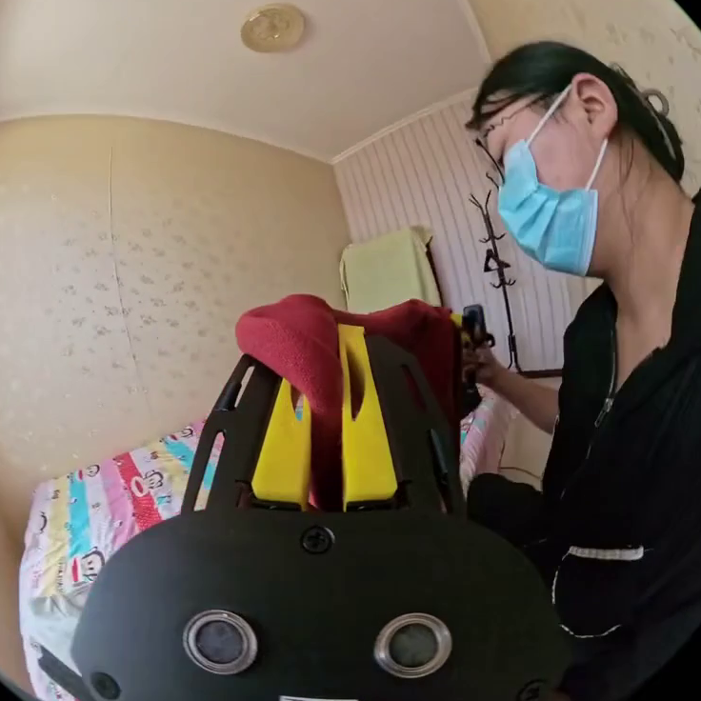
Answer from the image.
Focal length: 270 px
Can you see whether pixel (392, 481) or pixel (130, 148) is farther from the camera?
pixel (130, 148)

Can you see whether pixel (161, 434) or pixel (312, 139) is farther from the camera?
pixel (312, 139)

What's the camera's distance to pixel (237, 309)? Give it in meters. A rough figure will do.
about 2.0 meters

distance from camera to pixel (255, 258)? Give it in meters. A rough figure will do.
about 2.2 meters

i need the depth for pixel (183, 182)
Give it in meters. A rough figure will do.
about 1.6 meters

